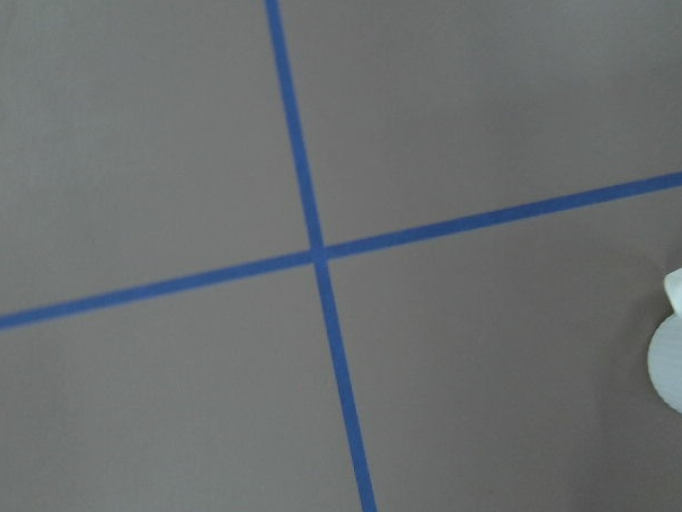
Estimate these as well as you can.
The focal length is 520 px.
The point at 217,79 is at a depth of three hundred eighty-three millimetres.
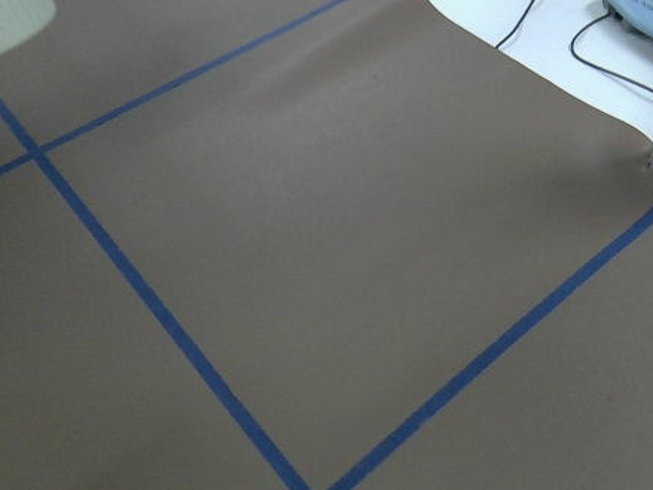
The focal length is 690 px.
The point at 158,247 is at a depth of five hundred forty-six millimetres.
